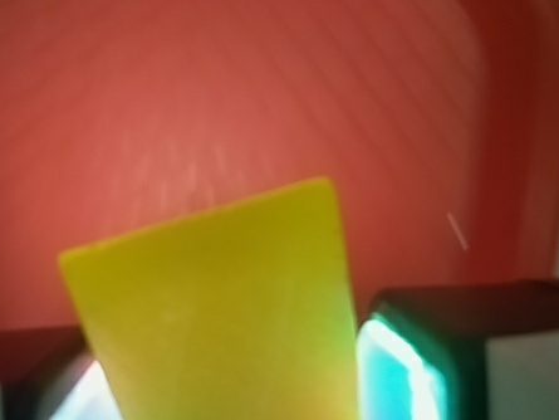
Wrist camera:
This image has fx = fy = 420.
* **depth at the surface at [261, 73] (cm):** 11.1
* **measured depth of the surface at [259, 13] (cm):** 11.2
* **the surface at [466, 50] z distance from camera (cm):** 11.8
* **the surface at [466, 50] → the surface at [530, 66] length (cm):** 1.7
* **range to the surface at [488, 66] (cm):** 11.6
